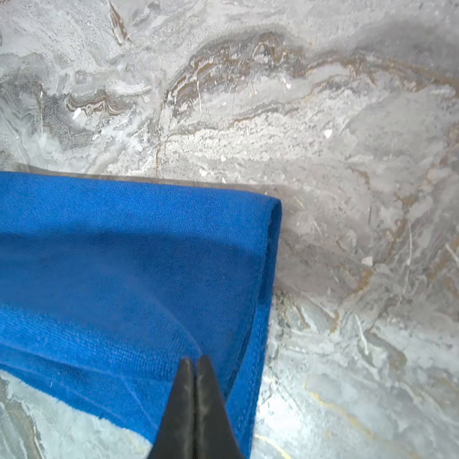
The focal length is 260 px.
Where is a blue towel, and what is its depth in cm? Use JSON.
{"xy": [104, 244], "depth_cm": 20.7}
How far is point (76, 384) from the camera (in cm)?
20.8
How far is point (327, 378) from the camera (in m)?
0.167
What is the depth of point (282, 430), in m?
0.173
